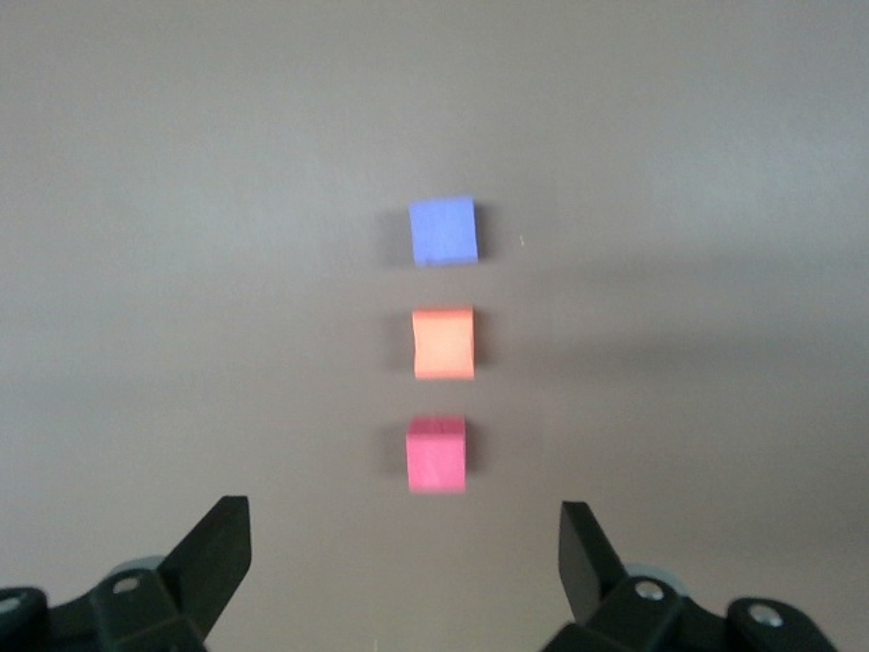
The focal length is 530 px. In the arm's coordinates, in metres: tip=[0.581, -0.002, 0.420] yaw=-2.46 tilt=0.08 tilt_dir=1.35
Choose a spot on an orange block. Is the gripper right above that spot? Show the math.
Orange block: at (441, 332)
Going straight down, the gripper lands at: (452, 343)
Offset right in the image ≈ -0.010 m
Offset up in the image ≈ 0.011 m
Image right, in the arm's axes = (cos(yaw), sin(yaw)) = (cos(-2.46), sin(-2.46)) = (-0.777, -0.630)
Image up, in the arm's axes = (-sin(yaw), cos(yaw)) = (0.630, -0.777)
Move = offset right * image right + offset up * image up = -0.010 * (-0.777, -0.630) + 0.011 * (0.630, -0.777) = (0.015, -0.002) m
Goal = tip + move = (0.581, -0.002) + (0.015, -0.002) = (0.596, -0.004) m
Length of the move = sqrt(0.015^2 + (-0.002)^2) = 0.015 m
Lined up (within 0.02 m)? 0.015 < 0.02, so yes
